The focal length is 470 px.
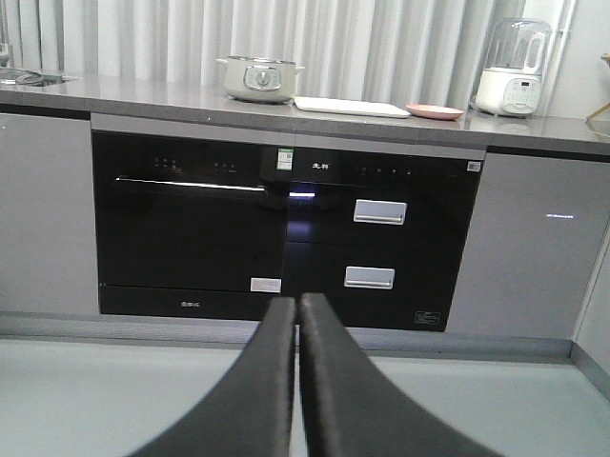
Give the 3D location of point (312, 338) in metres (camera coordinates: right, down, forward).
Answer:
(0.004, 0.026, 0.095)

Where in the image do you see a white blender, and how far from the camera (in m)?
(515,67), 1.850 m

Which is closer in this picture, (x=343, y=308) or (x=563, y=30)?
(x=343, y=308)

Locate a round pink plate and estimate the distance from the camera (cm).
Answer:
[434, 110], 165.9 cm

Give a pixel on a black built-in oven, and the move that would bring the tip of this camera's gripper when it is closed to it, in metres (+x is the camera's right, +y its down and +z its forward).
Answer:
(192, 223), offset (-0.315, 0.013, 1.339)

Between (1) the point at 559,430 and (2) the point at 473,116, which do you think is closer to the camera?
(1) the point at 559,430

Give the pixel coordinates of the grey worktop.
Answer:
(143, 92)

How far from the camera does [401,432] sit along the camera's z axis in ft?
0.208

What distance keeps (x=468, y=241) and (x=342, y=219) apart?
1.371 ft

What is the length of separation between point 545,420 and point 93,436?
133.9 cm

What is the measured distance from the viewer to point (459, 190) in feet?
4.845

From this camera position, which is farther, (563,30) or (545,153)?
(563,30)

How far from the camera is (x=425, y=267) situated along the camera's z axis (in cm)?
156.7

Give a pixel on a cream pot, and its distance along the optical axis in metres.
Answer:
(257, 79), 1.496 metres

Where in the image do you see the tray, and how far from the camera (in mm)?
(352, 107), 1622 mm

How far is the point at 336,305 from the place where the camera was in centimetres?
160.5

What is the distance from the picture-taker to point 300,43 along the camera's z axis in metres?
1.885

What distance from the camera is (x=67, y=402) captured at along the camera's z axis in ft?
4.329

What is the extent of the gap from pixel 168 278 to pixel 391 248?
28.54 inches

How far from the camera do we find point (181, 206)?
143.7cm

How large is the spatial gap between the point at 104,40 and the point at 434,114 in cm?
128.3

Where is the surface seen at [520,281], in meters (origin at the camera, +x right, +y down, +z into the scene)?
(0.758, 0.241, 1.596)

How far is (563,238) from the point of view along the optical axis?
1542mm
